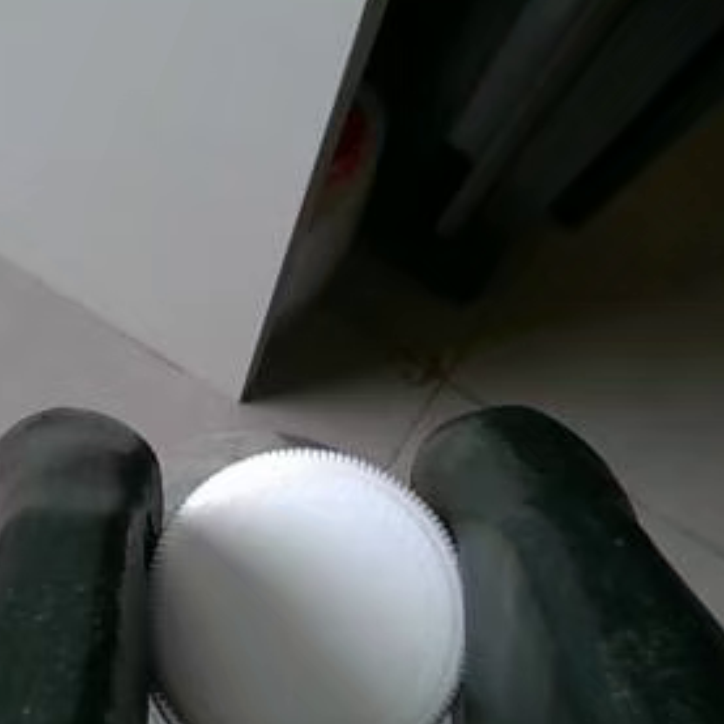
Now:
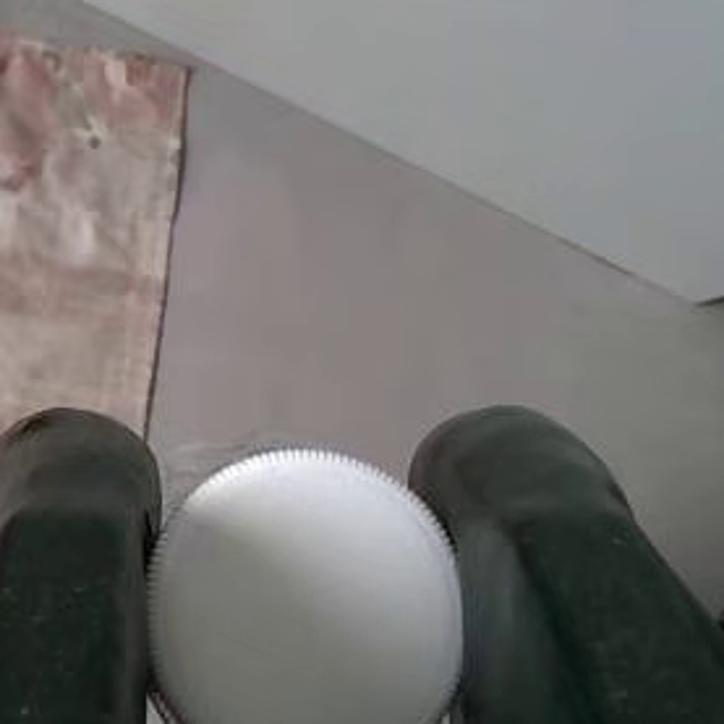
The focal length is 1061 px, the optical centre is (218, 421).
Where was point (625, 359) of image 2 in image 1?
[166, 449]
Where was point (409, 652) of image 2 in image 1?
moved
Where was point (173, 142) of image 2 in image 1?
out of view
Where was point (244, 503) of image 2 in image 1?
moved
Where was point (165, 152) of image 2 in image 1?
out of view
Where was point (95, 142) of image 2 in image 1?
out of view
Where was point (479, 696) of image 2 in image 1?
on the gripper
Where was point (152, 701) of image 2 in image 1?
on the gripper
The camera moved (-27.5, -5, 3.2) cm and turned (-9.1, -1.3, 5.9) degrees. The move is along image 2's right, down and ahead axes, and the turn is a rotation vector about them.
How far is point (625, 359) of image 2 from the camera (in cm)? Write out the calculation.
Same point in image 1: (166, 449)
Lens distortion: small
Corrected for the turn = (166, 449) rotated by (9.1, 1.3, -5.9) degrees = (184, 284)
Disparity in x = 184 - 625 = -441 px
Pixels from centre = 184 - 218 = -34 px
Depth = (focal length × move right - pixels from centre × move ahead) / disparity = (1061 × (-27.5) - (-34) × 3.2) / (-441) = (-29177.5 - (-108.8)) / (-441) = -29068.7 / (-441) = 65.9 cm
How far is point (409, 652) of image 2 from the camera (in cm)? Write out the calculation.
Same point in image 1: it moved, so can't triangulate
Depth ≈ 8.1 cm
